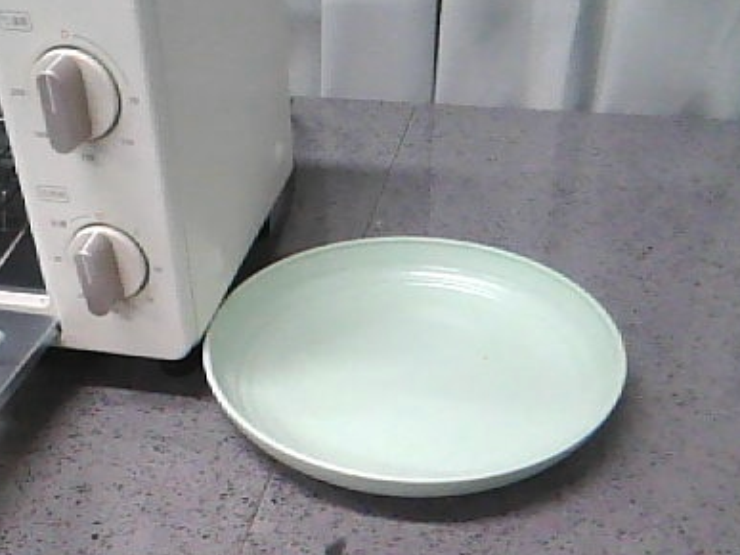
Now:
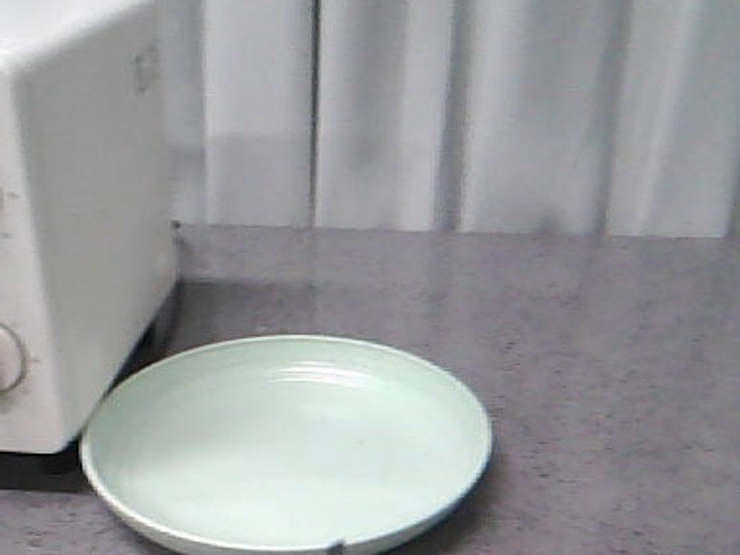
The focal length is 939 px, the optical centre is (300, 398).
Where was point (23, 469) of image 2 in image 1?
[146, 370]
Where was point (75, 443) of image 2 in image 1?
[196, 349]
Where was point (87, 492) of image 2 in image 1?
[208, 398]
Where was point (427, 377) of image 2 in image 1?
[559, 291]
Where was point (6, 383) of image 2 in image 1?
[130, 291]
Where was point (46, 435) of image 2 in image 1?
[169, 342]
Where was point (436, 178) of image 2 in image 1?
[575, 53]
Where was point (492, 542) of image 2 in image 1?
[622, 476]
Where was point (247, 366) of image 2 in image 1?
[368, 268]
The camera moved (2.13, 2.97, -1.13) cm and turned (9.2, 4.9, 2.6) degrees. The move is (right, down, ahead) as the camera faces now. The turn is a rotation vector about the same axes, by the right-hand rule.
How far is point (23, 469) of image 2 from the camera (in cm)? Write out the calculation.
Same point in image 1: (146, 370)
Lens distortion: small
Without the rotation = (146, 370) rotated by (-9.2, -4.9, -2.6) degrees = (63, 532)
Shift in y = 532 - 469 = 63 px
Pixels from centre = 532 - 398 = 134 px
Depth = (focal length * move down - pixels from centre * move ahead) / shift = (939 * 2.97 - 134 * (-1.13)) / 63 = (2788.83 - (-151.42)) / 63 = 2940.25 / 63 = 46.7 cm
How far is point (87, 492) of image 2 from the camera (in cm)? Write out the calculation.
Same point in image 1: (208, 398)
Lens distortion: small
Without the rotation = (208, 398) rotated by (-9.2, -4.9, -2.6) degrees = (128, 557)
Shift in y = 557 - 492 = 65 px
Pixels from centre = 557 - 398 = 159 px
Depth = (focal length * move down - pixels from centre * move ahead) / shift = (939 * 2.97 - 159 * (-1.13)) / 65 = (2788.83 - (-179.67)) / 65 = 2968.5 / 65 = 45.7 cm
